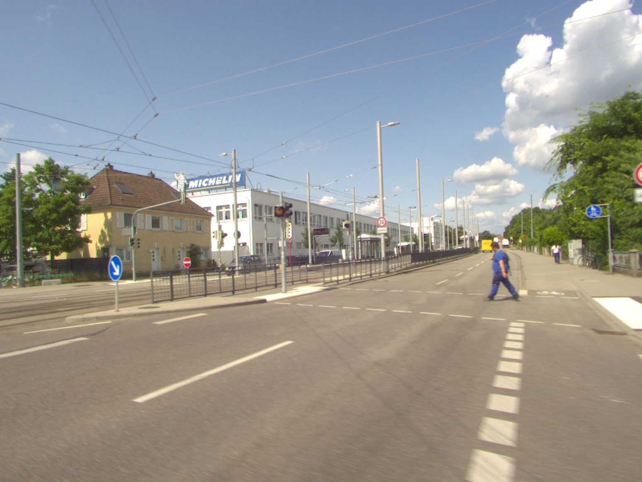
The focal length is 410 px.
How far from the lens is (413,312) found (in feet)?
33.2

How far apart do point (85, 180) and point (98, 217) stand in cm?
423

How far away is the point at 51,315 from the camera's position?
422 inches

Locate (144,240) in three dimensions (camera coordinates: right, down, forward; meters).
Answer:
(-16.27, -0.05, 36.87)

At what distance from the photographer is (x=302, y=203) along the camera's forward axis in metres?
69.0

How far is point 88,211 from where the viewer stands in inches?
1193

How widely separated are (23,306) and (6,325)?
489 cm

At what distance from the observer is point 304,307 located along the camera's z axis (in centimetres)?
1082

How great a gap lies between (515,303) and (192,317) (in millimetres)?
9068

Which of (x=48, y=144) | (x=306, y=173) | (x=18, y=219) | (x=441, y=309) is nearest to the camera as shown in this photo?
(x=441, y=309)

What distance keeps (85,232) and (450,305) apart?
34.1 meters

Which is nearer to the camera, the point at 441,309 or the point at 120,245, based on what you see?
the point at 441,309

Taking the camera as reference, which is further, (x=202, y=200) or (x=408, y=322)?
(x=202, y=200)

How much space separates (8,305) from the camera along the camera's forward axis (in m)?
13.8

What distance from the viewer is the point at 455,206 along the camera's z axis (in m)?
56.5

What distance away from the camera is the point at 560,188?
1093 inches

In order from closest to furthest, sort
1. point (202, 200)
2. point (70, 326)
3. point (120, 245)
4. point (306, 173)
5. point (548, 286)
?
point (70, 326) < point (548, 286) < point (120, 245) < point (306, 173) < point (202, 200)

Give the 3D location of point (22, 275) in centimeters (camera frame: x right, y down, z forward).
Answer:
(-2063, 228, 2746)

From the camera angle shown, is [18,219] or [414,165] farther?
[414,165]

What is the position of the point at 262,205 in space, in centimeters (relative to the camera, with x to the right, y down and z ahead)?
(-830, -485, 5722)

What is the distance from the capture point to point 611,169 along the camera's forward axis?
23.9 m

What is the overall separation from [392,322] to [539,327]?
9.40 ft

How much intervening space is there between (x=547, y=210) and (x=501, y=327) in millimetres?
55366
